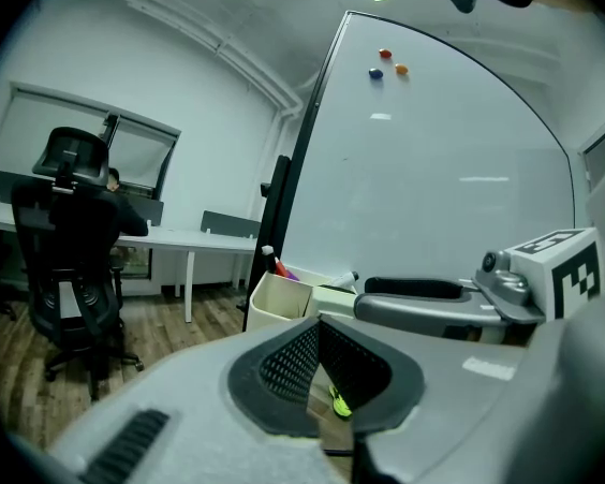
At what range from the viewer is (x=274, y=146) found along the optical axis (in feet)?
7.122

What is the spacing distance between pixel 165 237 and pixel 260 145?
1715mm

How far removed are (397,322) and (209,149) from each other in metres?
2.174

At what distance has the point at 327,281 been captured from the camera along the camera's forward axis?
0.239 m

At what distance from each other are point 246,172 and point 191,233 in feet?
3.485

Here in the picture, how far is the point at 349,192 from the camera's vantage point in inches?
9.26

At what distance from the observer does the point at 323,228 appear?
9.59 inches

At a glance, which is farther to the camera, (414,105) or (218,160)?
(218,160)

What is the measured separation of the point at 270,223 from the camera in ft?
0.803

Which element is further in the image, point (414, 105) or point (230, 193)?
point (230, 193)

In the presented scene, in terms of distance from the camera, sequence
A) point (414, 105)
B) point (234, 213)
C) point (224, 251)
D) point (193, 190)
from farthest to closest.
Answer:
1. point (234, 213)
2. point (193, 190)
3. point (224, 251)
4. point (414, 105)

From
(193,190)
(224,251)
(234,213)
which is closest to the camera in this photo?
(224,251)

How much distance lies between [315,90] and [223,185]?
1929 millimetres

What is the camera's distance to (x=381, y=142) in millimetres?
222

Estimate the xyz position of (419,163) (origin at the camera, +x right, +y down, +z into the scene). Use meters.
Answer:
(0.194, -0.131, 0.214)

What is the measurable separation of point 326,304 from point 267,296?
90mm

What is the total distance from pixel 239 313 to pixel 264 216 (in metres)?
1.777

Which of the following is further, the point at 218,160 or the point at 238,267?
the point at 238,267

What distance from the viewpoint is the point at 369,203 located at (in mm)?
231

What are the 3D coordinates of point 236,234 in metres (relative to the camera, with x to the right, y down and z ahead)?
(-0.854, -0.095, 2.023)

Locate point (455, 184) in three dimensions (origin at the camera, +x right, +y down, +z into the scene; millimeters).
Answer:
(267, -102, 206)

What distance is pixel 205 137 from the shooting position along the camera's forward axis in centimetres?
149.7

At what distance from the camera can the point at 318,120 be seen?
0.773 ft
